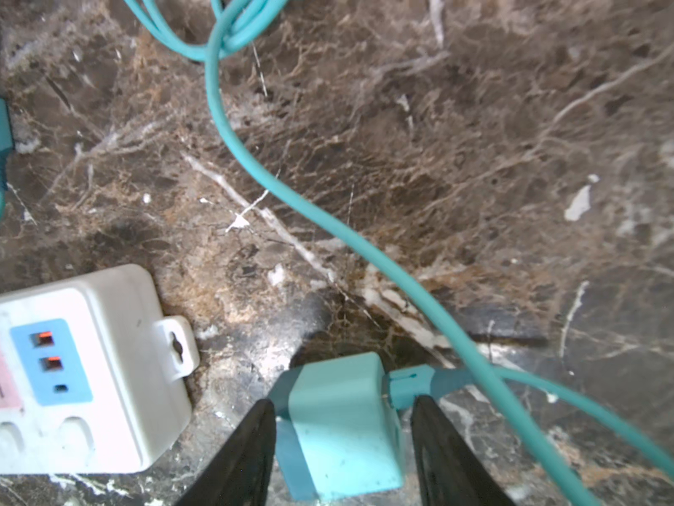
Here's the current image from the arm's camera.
Could you figure out which of pixel (530,466) and pixel (36,241) is farther away? Reply in plain English. Answer: I think pixel (36,241).
Tell me the distance between the camera and pixel (322,65). [cm] Reply in plain English. Answer: 10.3 cm or so.
Depth reading at pixel (586,408)? [cm] Reply in plain English. Answer: 10.3 cm, roughly.
Would you say pixel (239,202) lies more than 17 cm from where the camera is? Reply YES or NO. Answer: NO
Tell me how far into the scene pixel (286,261) sits, measured from the camera. [cm] Reply in plain English. Answer: Depth: 12.0 cm.
